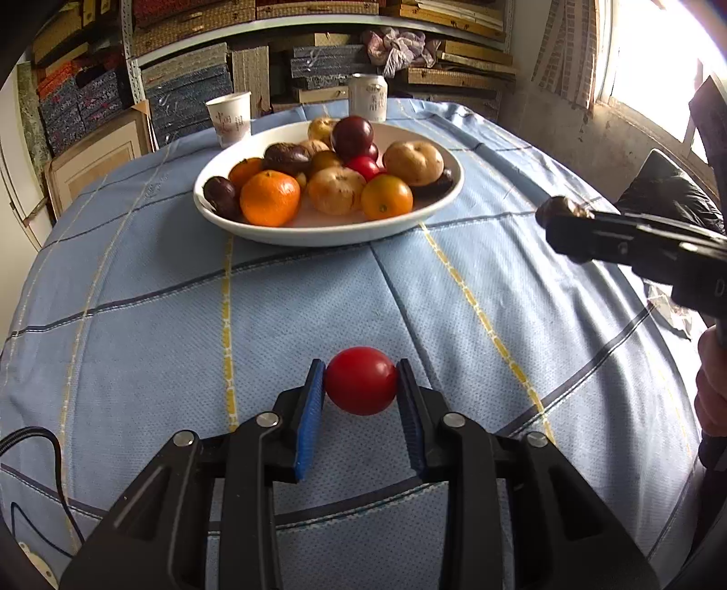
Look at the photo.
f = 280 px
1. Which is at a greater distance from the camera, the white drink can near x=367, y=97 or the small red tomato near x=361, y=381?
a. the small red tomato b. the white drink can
b
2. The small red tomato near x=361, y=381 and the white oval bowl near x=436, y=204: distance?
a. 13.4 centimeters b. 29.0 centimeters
a
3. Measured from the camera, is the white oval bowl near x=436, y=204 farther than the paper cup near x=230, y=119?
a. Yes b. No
b
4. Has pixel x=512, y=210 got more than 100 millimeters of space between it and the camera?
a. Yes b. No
a
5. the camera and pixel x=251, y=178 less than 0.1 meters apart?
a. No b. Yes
a
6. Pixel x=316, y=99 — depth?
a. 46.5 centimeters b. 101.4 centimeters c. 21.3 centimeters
b
